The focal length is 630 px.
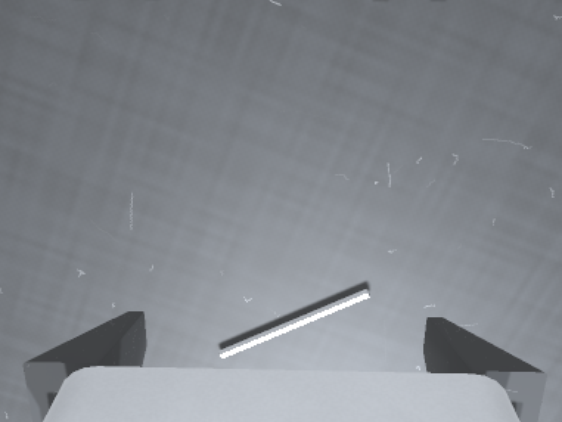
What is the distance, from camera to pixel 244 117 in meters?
0.249

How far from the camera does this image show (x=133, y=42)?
23.8cm

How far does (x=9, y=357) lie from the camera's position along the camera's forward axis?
29.8cm

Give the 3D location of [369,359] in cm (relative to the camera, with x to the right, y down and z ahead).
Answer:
(4.2, 7.0, 29.7)

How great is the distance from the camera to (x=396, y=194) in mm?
262

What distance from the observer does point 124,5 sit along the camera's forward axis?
23.2 centimetres

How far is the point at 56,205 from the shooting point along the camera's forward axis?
10.47 inches

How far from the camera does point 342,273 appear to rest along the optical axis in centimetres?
27.8

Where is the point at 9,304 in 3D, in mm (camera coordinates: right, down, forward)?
(-123, 42, 286)

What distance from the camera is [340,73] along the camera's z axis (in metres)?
0.242

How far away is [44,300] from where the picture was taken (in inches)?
11.22

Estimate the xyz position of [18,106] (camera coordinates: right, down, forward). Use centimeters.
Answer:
(-10.5, -4.2, 24.9)
